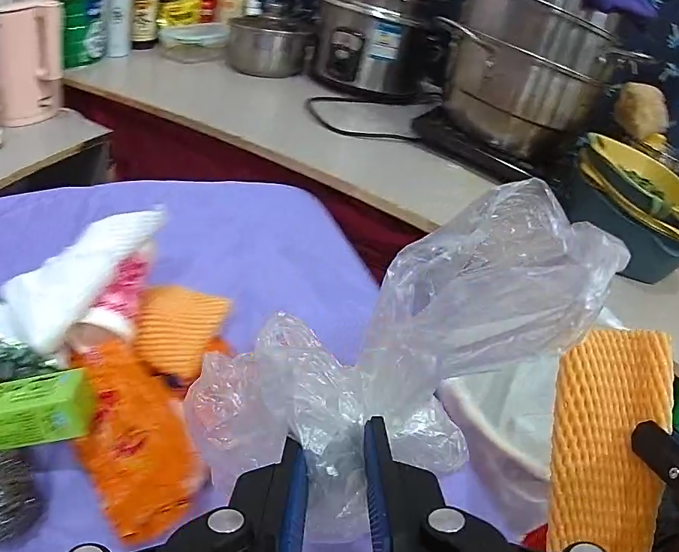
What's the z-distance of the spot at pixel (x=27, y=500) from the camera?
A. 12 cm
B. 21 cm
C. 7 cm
B
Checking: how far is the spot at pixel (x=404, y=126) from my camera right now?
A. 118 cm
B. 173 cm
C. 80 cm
C
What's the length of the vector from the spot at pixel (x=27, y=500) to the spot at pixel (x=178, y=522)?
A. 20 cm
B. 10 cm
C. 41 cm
B
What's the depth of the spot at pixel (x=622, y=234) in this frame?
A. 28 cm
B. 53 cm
B
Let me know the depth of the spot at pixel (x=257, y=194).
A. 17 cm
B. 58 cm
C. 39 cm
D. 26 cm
B
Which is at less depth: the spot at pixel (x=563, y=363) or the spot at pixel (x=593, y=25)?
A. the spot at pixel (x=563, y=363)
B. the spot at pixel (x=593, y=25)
A
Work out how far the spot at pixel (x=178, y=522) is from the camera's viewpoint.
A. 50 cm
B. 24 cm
B
